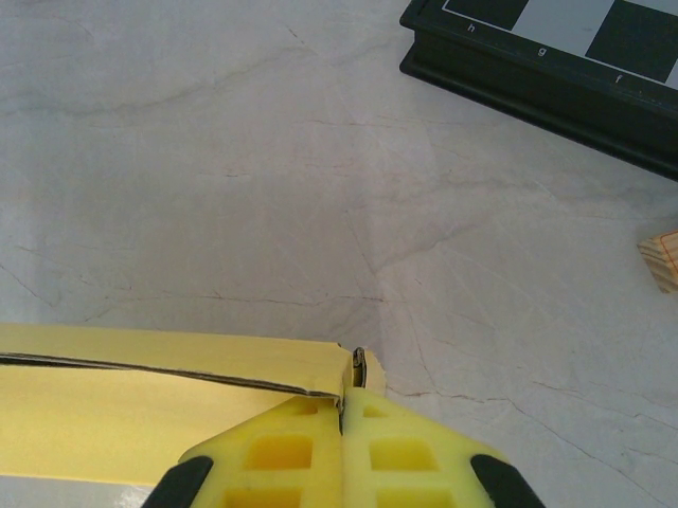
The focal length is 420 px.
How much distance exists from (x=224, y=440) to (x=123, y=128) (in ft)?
0.945

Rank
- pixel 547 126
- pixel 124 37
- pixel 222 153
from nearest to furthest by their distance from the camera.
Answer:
pixel 547 126
pixel 222 153
pixel 124 37

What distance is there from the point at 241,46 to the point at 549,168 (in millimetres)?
225

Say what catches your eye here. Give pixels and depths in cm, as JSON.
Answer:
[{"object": "small wooden block", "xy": [660, 259], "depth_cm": 21.4}]

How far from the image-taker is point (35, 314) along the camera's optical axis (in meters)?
0.265

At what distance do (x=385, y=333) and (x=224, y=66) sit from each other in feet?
0.717

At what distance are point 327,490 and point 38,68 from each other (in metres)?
0.394

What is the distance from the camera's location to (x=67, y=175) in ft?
0.954

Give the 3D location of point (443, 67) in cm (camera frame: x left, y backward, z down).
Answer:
(-6.7, -25.5, -11.6)

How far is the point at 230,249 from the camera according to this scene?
10.14 inches

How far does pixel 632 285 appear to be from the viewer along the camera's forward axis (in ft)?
0.717

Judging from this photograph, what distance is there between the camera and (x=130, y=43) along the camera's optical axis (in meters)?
0.315

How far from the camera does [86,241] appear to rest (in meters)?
0.274

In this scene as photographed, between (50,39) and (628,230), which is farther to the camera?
(50,39)

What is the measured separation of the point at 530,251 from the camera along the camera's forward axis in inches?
9.09

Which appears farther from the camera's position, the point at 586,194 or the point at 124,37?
the point at 124,37

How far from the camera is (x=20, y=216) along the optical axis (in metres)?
0.287

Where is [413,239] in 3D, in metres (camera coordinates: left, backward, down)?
(-0.046, -0.242, -0.009)
